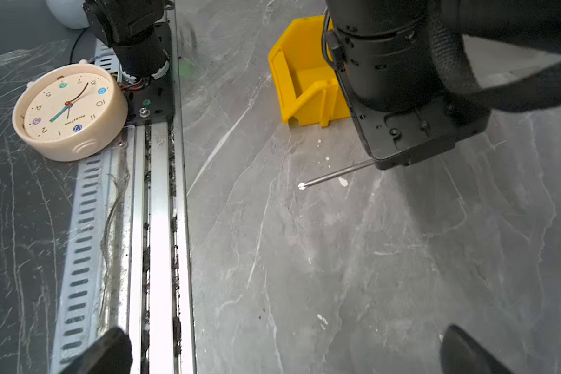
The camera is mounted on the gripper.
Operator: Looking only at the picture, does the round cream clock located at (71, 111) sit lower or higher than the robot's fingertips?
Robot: Higher.
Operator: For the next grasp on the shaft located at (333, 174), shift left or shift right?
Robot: Right.
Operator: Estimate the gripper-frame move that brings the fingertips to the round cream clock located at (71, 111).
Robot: 262 millimetres to the left, 39 millimetres down, 327 millimetres forward.
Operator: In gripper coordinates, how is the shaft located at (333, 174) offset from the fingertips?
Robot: 74 millimetres to the right, 101 millimetres down, 281 millimetres forward.
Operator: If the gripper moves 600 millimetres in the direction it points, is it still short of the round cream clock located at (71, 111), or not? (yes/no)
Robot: No.
